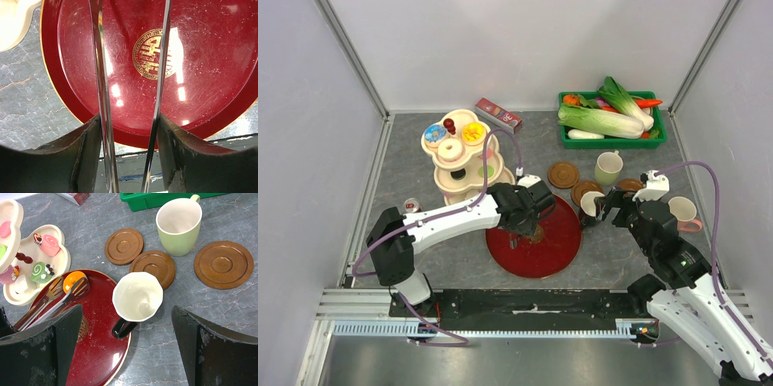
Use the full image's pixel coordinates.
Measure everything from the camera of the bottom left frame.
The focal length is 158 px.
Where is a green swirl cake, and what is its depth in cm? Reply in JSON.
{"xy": [40, 271], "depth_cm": 44.5}
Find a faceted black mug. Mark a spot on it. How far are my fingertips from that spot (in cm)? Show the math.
Where the fingertips would meet: pixel (125, 308), depth ~ 14.9 cm
Faceted black mug: pixel (137, 298), depth ~ 26.4 cm
Ahead = object depth - fingertip depth = 26.4 - 14.9 = 11.5 cm
Right of the fingertips ~ 1.8 cm
Down from the fingertips ~ -0.3 cm
Total distance = sqrt(ahead**2 + right**2 + down**2) = sqrt(11.5**2 + 1.8**2 + (-0.3)**2) = 11.6 cm
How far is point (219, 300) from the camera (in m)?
0.318
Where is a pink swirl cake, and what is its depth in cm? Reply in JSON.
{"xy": [50, 245], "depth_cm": 46.5}
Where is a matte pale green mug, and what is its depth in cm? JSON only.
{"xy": [179, 225], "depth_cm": 34.9}
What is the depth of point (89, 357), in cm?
35.9
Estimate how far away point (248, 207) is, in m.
0.359
